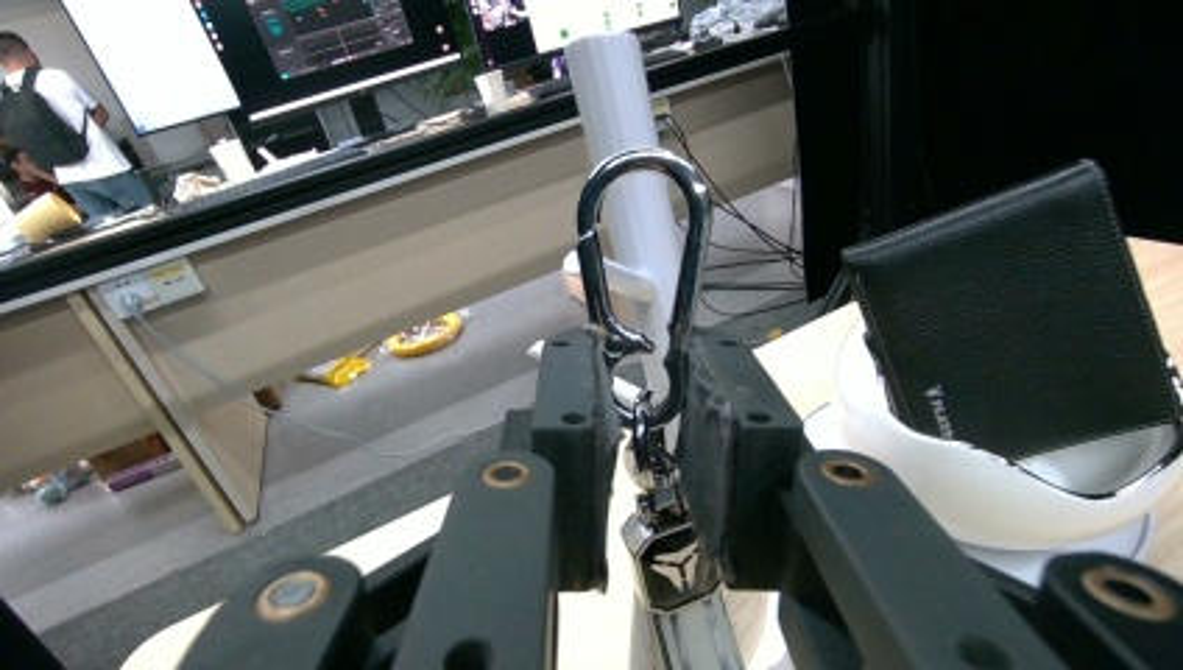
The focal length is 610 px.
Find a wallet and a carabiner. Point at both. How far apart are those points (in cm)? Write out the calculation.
Wallet: pixel (1016, 344), depth: about 25.1 cm
Carabiner: pixel (626, 341), depth: about 13.1 cm
Gap across the image: about 17.0 cm
Depth gap = 25.1 - 13.1 = 12.0 cm
Distance = sqrt(gap across the image^2 + depth gap^2) = sqrt(17.0^2 + 12.0^2) = 20.8 cm
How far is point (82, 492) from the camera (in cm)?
187.7
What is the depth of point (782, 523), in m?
0.08
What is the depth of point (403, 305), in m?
1.54
